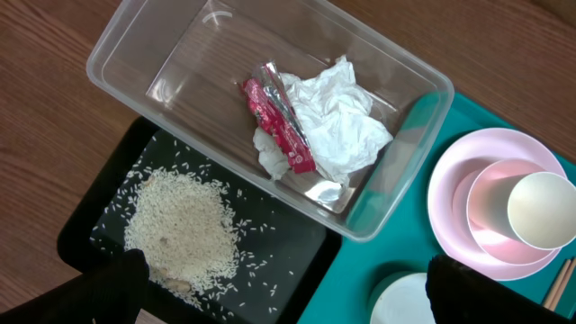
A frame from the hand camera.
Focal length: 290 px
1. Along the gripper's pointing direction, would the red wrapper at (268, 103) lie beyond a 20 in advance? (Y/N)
N
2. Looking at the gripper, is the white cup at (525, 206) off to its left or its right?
right
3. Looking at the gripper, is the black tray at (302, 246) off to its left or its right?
right
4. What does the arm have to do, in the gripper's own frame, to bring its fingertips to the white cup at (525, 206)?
right 9.2 in, down 3.6 in and forward 6.6 in
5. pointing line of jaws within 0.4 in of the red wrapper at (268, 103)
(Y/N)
N
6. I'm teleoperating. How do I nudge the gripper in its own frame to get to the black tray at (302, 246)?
right 0.7 in, down 7.1 in and forward 8.3 in
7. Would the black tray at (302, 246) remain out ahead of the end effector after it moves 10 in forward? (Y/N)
N
